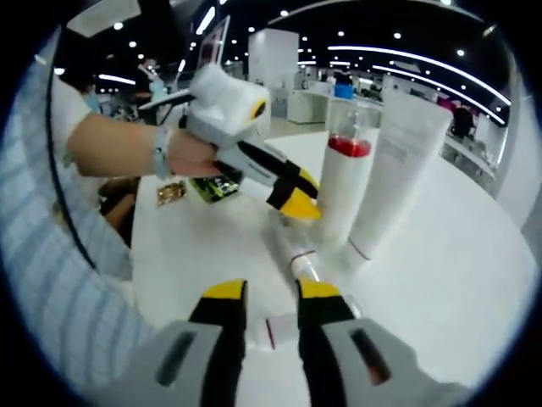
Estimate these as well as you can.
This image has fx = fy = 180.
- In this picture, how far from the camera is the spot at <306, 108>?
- 306.5 centimeters
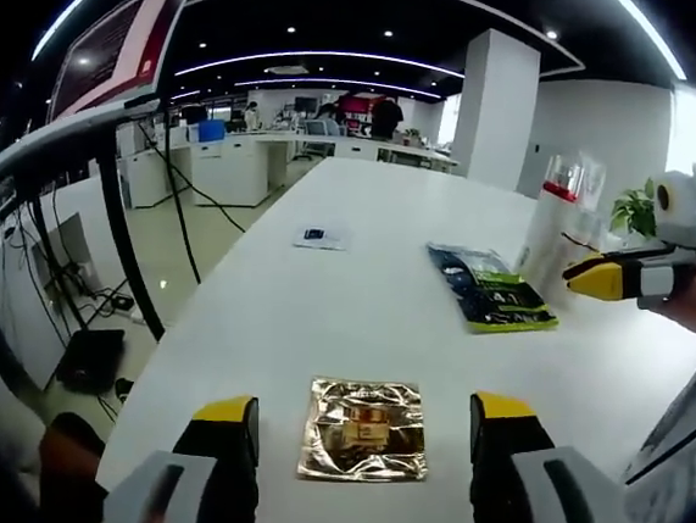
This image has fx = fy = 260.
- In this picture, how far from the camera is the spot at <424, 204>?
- 49.8 centimeters
